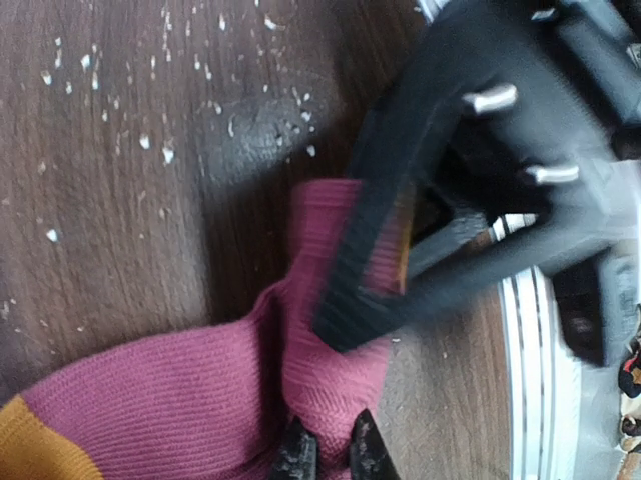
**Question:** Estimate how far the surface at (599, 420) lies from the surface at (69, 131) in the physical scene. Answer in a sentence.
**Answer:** A straight line from the surface at (69, 131) to the surface at (599, 420) would be 54.5 cm long.

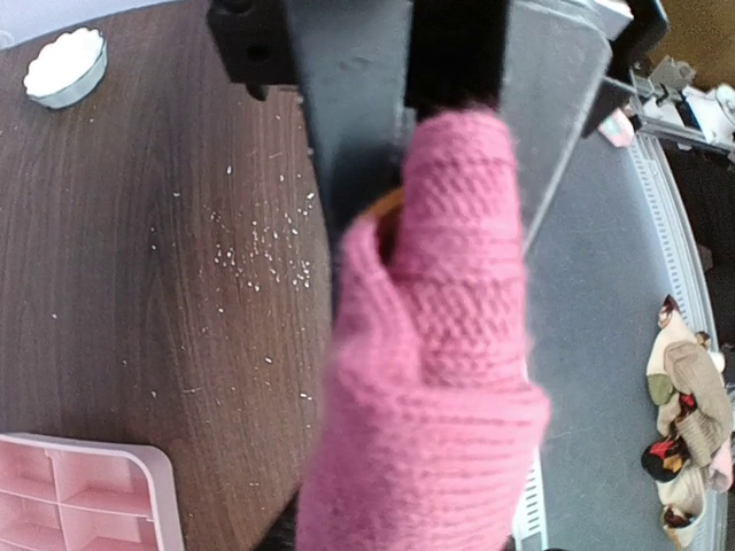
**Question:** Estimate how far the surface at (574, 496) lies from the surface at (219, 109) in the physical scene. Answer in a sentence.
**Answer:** A straight line from the surface at (219, 109) to the surface at (574, 496) would be 67.8 cm long.

